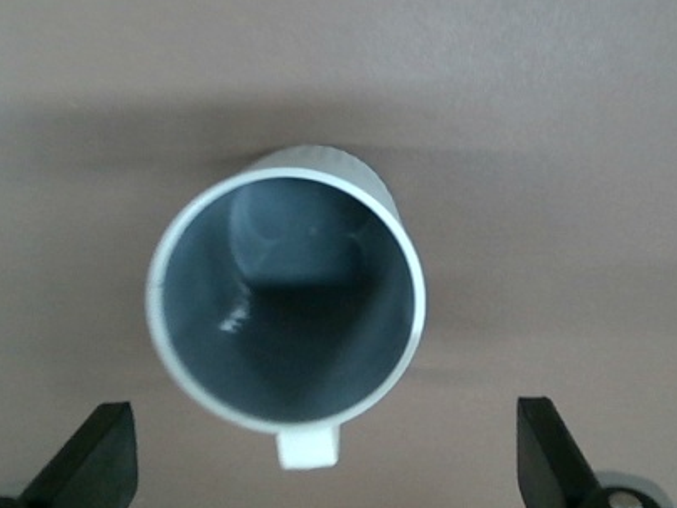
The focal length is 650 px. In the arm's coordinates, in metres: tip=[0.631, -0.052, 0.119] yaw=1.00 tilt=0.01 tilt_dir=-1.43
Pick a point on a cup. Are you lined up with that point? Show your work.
Cup: at (285, 289)
Spot straight below the gripper: (344, 280)
Error right in the picture ≈ -0.025 m
Error up in the picture ≈ -0.003 m
Picture right, in the arm's axes = (cos(yaw), sin(yaw)) = (cos(1.00), sin(1.00)) = (0.540, 0.841)
Picture up, in the arm's axes = (-sin(yaw), cos(yaw)) = (-0.841, 0.540)
Move = error right × picture right + error up × picture up = -0.025 × (0.540, 0.841) + (-0.003) × (-0.841, 0.540) = (-0.011, -0.023) m
Goal = tip + move = (0.631, -0.052) + (-0.011, -0.023) = (0.620, -0.075) m
Distance to move = √((-0.011)² + (-0.023)²) = 0.025 m
Lined up (within 0.02 m)? 0.025 ≥ 0.02, so no
